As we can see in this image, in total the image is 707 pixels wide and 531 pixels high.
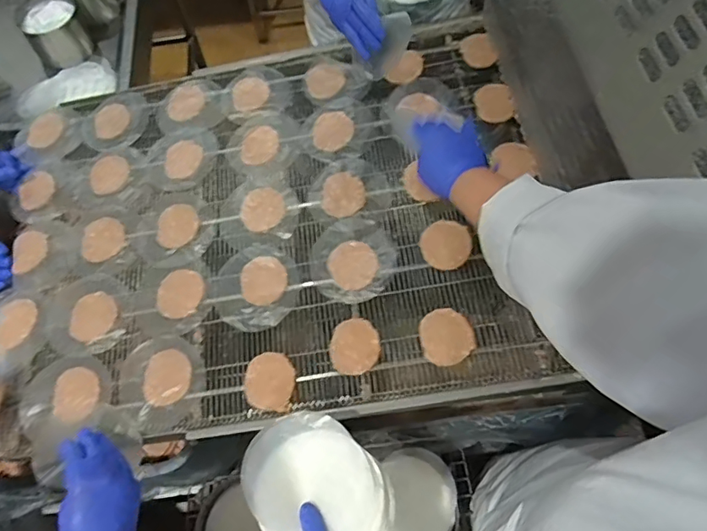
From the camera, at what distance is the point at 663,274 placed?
0.325 meters

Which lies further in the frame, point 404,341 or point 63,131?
point 63,131

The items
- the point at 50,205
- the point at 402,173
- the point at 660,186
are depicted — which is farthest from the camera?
the point at 50,205

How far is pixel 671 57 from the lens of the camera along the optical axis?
446mm

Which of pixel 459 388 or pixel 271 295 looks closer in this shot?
pixel 459 388

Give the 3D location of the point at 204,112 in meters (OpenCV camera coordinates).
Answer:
(-0.251, -0.257, 0.863)

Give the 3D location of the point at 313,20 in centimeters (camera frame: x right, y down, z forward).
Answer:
(-8.8, -53.6, 112.3)

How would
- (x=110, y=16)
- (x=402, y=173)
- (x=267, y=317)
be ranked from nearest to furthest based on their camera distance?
1. (x=267, y=317)
2. (x=402, y=173)
3. (x=110, y=16)

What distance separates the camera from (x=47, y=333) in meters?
0.726

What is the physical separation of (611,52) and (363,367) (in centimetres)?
43.8

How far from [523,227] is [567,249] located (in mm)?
60

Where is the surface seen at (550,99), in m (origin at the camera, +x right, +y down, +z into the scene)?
(0.238, -0.200, 0.617)

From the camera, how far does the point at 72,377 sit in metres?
0.691

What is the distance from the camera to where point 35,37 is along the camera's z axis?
122.5 centimetres

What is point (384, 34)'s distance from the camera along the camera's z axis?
2.625 ft

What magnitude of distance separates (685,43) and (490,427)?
1.782 ft

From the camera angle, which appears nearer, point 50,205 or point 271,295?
point 271,295

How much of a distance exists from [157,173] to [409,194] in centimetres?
40.3

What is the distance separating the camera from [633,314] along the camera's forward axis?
33.8cm

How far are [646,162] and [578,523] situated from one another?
1.140 ft

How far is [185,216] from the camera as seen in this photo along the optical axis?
780mm

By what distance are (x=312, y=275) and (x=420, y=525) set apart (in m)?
0.396

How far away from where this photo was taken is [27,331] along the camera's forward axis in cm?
74.2
